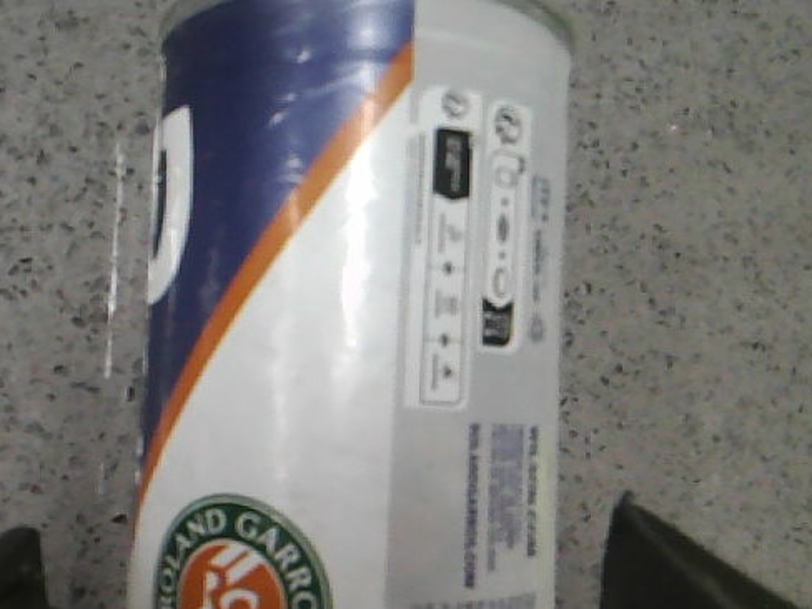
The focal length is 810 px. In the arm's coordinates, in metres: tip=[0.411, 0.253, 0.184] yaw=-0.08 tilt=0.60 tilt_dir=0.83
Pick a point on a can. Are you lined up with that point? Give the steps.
Can: at (340, 579)
Where the gripper would land, going straight down: (327, 576)
Error right in the image ≈ -0.004 m
Error up in the image ≈ 0.003 m
Image right, in the arm's axes = (cos(yaw), sin(yaw)) = (cos(-0.08), sin(-0.08)) = (0.997, -0.080)
Image up, in the arm's axes = (-sin(yaw), cos(yaw)) = (0.080, 0.997)
Move = error right × image right + error up × image up = -0.004 × (0.997, -0.080) + 0.003 × (0.080, 0.997) = (-0.004, 0.003) m
New position = tip + move = (0.411, 0.253) + (-0.004, 0.003) = (0.407, 0.256) m
Distance to move = √((-0.004)² + 0.003²) = 0.005 m
Lined up (within 0.02 m)? 0.005 < 0.02, so yes
